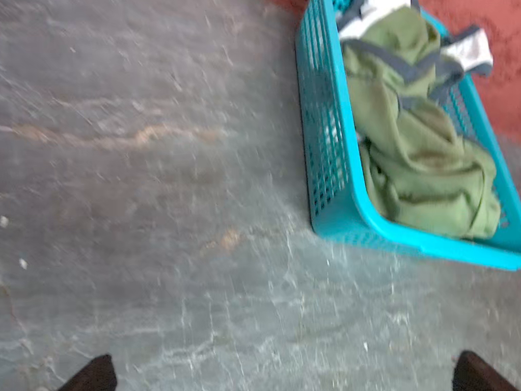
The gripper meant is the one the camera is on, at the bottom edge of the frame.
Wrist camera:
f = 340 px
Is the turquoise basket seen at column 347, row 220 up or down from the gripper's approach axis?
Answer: down
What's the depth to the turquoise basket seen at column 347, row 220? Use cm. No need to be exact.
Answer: 30 centimetres
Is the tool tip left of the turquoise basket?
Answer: yes
